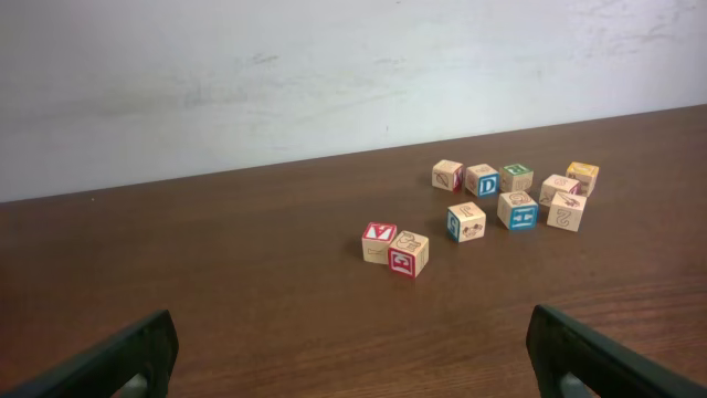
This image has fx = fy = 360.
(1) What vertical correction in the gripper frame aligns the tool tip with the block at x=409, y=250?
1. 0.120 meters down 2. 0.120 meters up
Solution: 1
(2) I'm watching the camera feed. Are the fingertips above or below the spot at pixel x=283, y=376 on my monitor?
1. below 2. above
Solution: 2
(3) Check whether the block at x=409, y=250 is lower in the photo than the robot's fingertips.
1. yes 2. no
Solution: 2
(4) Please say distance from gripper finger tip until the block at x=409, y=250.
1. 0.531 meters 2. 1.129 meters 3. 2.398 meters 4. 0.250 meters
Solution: 4
